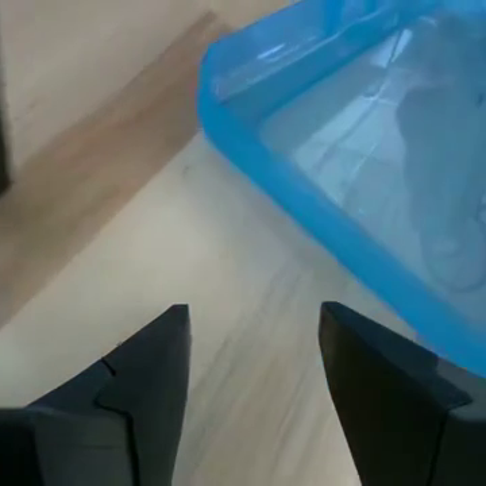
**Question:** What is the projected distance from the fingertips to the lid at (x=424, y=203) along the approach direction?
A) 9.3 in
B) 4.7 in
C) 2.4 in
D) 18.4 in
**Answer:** C) 2.4 in

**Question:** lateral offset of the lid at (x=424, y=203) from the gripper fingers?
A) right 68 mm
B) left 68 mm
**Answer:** A) right 68 mm

